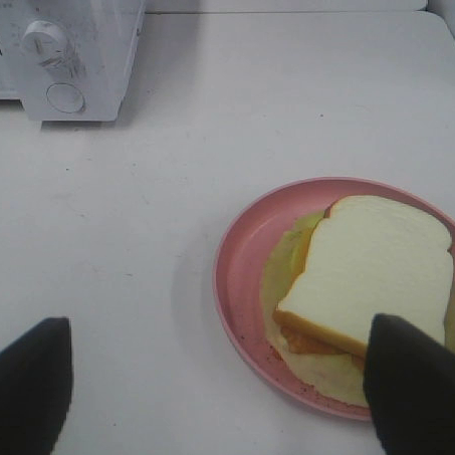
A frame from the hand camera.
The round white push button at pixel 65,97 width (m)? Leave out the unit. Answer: 0.036
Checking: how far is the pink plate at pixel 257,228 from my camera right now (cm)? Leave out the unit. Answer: 43.1
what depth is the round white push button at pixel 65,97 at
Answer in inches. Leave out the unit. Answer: 19.6
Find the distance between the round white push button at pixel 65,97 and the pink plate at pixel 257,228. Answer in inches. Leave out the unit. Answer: 9.2
